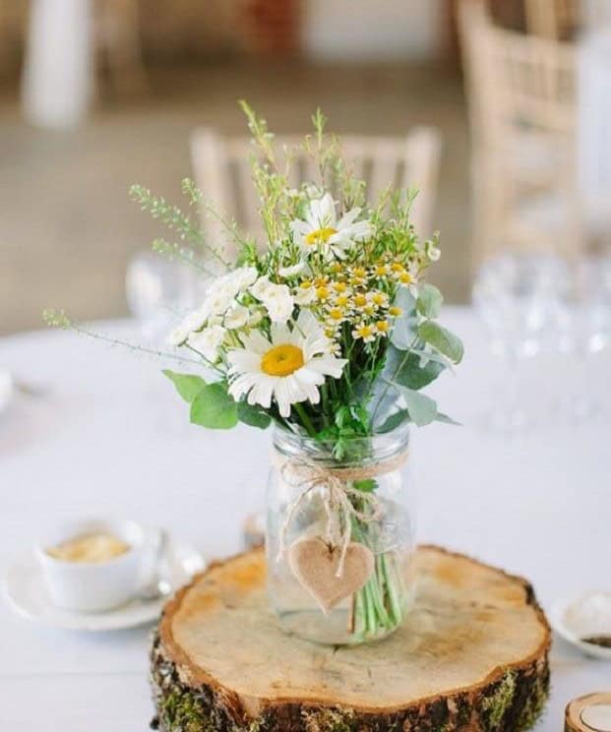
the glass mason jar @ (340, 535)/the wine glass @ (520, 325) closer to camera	The glass mason jar
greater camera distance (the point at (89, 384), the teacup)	The point at (89, 384)
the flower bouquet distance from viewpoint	1.1 m
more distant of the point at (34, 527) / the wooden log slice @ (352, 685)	The point at (34, 527)
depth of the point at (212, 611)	1.3 m
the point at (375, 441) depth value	1.2 m
